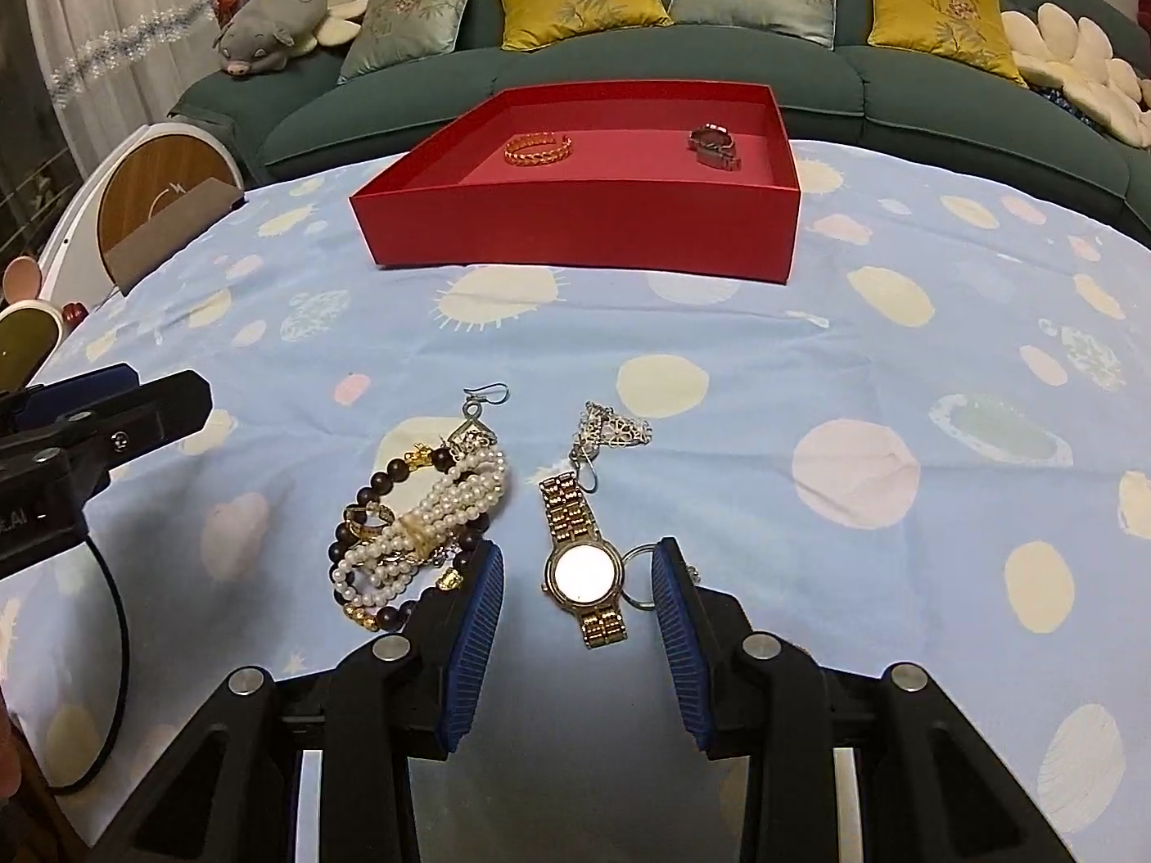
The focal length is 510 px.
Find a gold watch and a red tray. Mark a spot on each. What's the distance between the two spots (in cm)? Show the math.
Gold watch: at (585, 570), depth ≈ 13.9 cm
Red tray: at (631, 201), depth ≈ 21.3 cm
Difference in the image plane ≈ 14.4 cm
Depth difference = 21.3 - 13.9 = 7.4 cm
Total distance = √(difference in the image plane² + depth difference²) = √(14.4² + 7.4²) = 16.2 cm
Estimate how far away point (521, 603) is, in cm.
14.1
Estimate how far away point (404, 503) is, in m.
0.172
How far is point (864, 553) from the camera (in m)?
0.132
